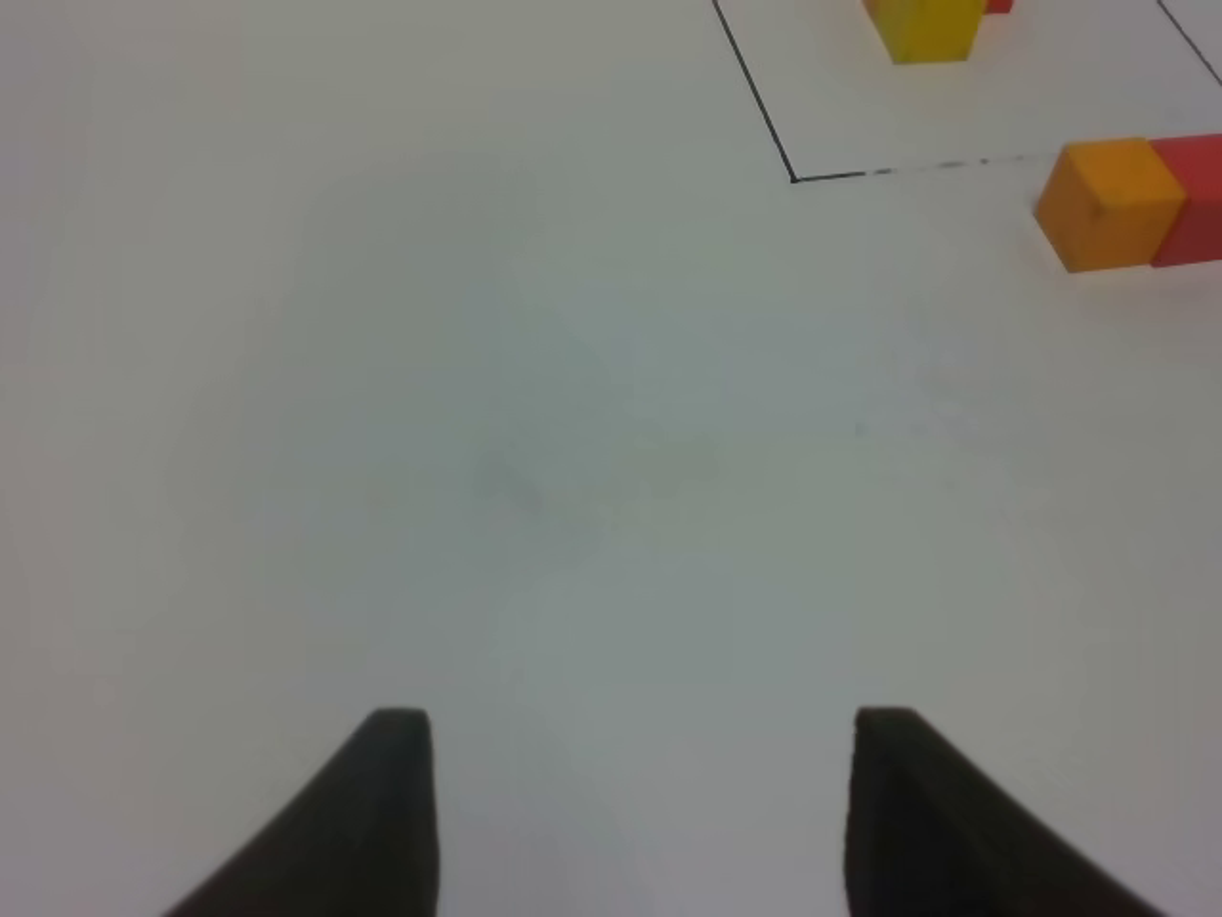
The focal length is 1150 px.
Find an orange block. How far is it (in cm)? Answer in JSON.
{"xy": [1110, 209], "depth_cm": 49.4}
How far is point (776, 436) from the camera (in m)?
0.455
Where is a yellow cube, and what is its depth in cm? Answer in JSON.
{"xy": [923, 29], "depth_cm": 59.9}
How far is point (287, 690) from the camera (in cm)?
37.8
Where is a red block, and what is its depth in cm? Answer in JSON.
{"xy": [1194, 157], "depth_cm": 50.8}
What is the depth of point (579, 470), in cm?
43.9
